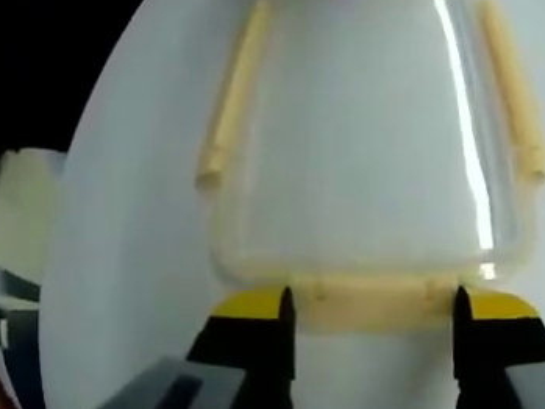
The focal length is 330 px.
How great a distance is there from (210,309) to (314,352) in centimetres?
4.9

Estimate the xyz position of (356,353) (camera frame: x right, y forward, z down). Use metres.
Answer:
(0.029, 0.119, 0.060)

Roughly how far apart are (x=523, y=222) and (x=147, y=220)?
18.0 cm

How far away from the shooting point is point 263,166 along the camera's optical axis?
15.4 centimetres

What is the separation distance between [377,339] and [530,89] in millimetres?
149

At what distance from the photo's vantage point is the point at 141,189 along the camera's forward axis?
173 mm

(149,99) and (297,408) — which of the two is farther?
(149,99)

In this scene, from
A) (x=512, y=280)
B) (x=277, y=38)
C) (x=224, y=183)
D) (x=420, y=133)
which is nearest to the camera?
(x=512, y=280)

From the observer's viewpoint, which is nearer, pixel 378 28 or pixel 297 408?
pixel 297 408

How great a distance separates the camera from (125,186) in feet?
0.580

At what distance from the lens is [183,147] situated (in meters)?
0.173

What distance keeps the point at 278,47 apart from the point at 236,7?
6.3 centimetres

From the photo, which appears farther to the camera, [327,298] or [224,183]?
[224,183]

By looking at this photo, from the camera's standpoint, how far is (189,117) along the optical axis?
0.585 ft

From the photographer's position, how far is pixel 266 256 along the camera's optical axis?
0.141 m

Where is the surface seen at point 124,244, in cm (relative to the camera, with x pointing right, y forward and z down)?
(-8.2, 16.6, 2.4)

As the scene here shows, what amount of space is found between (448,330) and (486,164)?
0.248ft

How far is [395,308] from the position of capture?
0.382 ft

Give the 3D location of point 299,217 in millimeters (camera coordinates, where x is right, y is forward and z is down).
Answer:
(11, 142, 6)

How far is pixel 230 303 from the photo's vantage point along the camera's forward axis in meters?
0.104

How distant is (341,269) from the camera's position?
130 mm

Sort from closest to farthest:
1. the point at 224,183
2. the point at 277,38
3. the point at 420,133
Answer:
the point at 420,133
the point at 224,183
the point at 277,38
